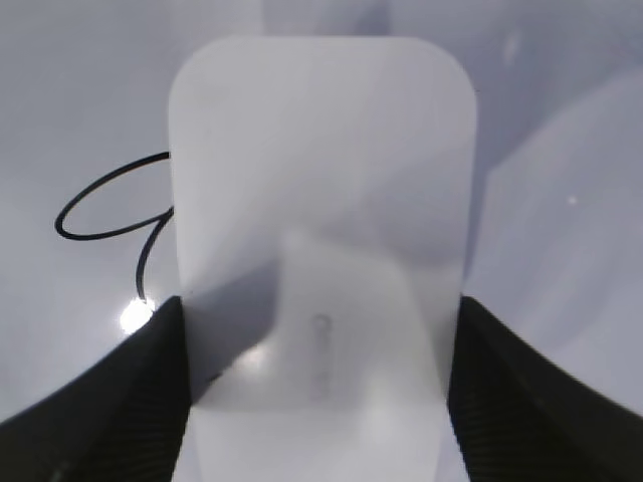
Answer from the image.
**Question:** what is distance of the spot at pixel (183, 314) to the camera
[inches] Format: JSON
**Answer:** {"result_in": 4.2}

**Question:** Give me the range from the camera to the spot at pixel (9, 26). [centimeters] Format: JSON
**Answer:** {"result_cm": 15.0}

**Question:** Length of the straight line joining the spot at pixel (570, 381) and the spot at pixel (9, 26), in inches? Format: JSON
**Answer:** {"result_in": 6.9}

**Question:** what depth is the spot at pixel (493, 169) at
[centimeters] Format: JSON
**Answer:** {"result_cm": 17.4}

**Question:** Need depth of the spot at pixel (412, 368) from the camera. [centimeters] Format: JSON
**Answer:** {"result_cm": 11.1}

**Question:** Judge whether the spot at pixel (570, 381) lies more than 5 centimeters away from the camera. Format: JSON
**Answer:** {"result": true}

